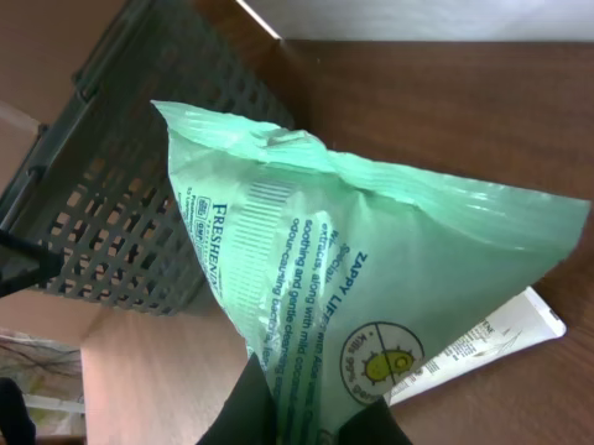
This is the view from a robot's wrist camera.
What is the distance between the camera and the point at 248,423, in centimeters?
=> 6.1 cm
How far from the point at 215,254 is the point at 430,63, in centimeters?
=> 49.6 cm
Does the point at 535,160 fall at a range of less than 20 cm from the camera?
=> no
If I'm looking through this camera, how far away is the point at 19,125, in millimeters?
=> 702 mm
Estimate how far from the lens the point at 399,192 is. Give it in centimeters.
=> 8.0 cm
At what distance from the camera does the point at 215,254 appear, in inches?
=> 3.4 in
